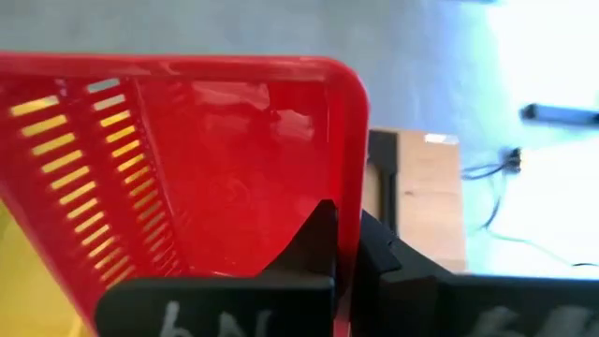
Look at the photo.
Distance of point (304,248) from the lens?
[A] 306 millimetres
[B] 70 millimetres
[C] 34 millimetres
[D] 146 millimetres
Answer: B
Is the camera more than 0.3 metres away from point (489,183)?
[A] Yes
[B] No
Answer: A
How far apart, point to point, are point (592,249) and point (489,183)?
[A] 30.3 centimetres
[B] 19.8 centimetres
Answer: B
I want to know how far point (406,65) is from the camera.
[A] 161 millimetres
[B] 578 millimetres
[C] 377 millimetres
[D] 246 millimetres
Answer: B
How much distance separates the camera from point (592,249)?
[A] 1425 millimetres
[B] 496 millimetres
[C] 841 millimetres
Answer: B
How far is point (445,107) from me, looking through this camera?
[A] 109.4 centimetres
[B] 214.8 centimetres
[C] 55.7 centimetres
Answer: C
